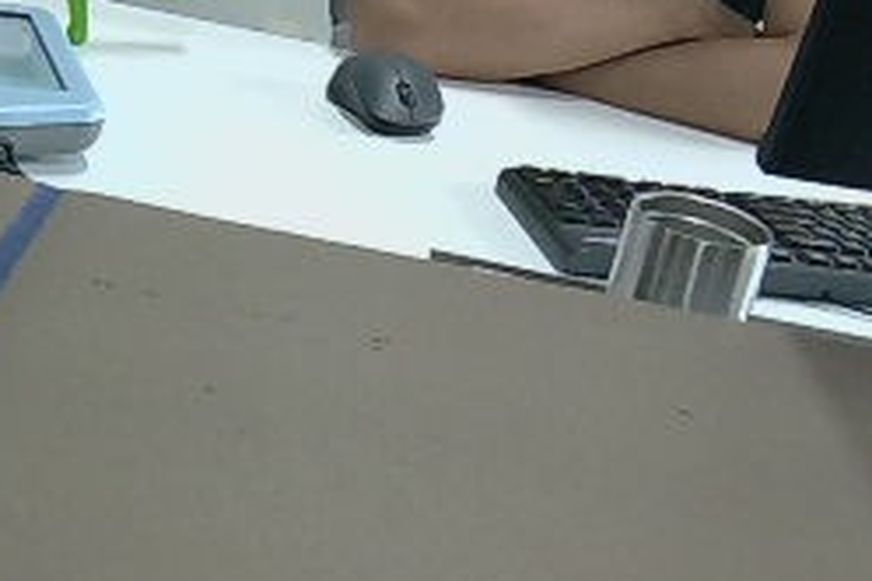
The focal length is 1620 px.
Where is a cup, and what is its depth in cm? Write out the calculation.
Location: (695, 253)
Endpoints: (622, 235), (762, 270)
Apparent size = √((762 − 622)² + (270 − 235)²) = 144 px
True size ≈ 5.5 cm
Depth = focal length × true size ÷ apparent size = 1620 × 5.5 ÷ 144 = 61.9 cm
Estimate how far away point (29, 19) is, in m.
1.037
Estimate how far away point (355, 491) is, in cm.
43.2
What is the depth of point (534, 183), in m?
0.981
